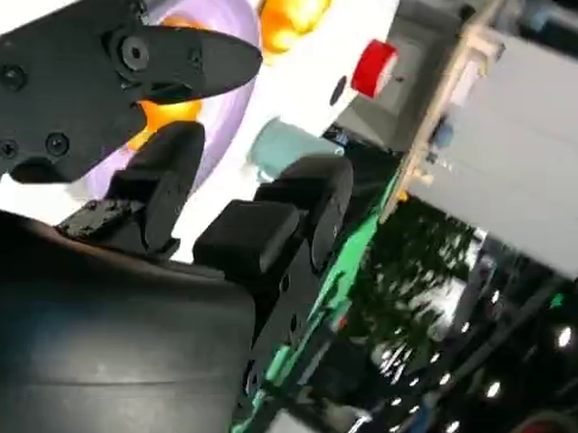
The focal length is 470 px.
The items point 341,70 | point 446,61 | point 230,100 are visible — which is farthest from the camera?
point 446,61

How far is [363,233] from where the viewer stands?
4.009ft

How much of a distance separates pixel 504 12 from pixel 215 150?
2040 millimetres

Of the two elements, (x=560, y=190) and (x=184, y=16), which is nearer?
(x=184, y=16)

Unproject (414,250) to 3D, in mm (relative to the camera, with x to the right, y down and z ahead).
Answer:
(1007, 270, 3850)

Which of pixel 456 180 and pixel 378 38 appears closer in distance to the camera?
pixel 378 38

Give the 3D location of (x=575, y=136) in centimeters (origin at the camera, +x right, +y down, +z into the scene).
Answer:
(118.8, -33.7, 198.2)

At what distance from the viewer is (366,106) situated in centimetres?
203.2

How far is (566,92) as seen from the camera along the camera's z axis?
188.8 cm

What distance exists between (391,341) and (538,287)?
1.423m

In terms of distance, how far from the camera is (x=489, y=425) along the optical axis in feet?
14.592

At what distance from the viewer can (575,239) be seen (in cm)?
229.3

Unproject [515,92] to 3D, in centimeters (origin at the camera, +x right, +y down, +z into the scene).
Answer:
(94.0, -52.0, 196.1)

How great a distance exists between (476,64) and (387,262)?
2.181 metres

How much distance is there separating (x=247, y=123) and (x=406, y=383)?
4463mm

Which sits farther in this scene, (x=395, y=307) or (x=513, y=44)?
(x=395, y=307)

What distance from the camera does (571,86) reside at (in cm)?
187.0

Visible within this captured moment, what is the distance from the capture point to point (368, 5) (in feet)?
2.213

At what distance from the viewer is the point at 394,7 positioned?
0.798 m

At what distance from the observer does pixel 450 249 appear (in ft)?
13.032

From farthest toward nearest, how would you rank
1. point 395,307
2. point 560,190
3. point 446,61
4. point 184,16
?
point 395,307 → point 560,190 → point 446,61 → point 184,16

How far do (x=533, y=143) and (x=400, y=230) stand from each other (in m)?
1.690

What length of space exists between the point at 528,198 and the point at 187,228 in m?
2.127
